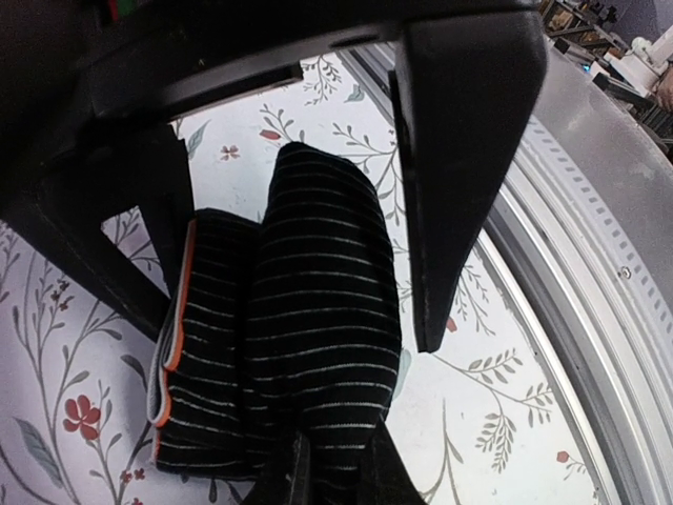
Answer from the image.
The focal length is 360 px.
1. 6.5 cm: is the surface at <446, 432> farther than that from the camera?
Yes
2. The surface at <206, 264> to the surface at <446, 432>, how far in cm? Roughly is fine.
11
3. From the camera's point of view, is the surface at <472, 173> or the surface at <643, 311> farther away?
surface at <643, 311>
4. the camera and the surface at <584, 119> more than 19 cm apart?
Yes
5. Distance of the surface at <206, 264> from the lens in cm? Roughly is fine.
10
